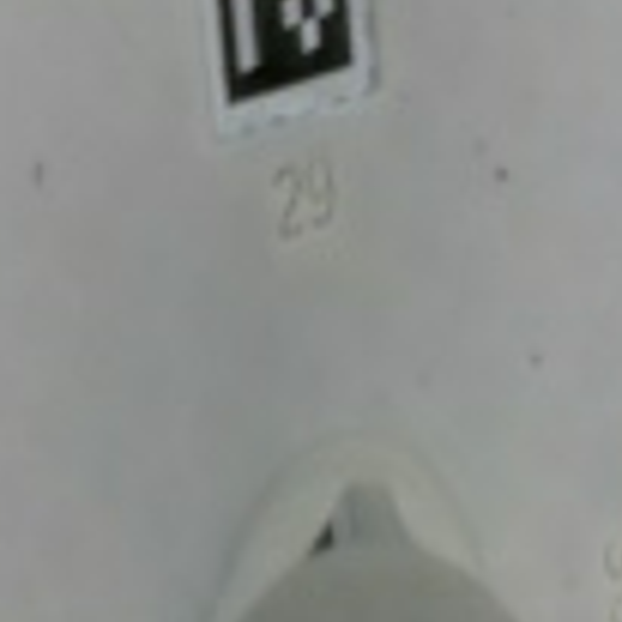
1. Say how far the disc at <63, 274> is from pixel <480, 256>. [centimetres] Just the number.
6
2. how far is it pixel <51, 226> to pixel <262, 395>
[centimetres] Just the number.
4
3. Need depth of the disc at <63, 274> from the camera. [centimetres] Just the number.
15
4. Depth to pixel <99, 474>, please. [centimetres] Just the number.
15
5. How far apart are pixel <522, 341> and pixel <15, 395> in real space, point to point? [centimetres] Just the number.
8
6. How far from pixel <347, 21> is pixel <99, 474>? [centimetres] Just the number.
5
